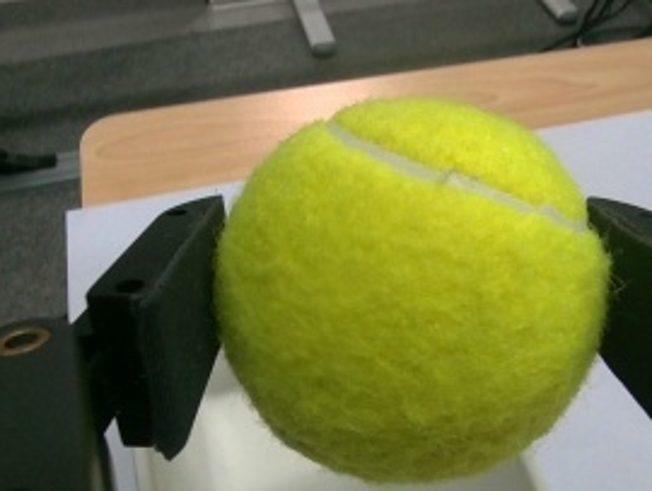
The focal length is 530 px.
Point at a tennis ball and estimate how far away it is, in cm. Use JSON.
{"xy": [414, 260], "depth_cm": 7.6}
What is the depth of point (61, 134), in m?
1.267
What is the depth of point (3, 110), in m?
1.297
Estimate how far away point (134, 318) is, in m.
0.073
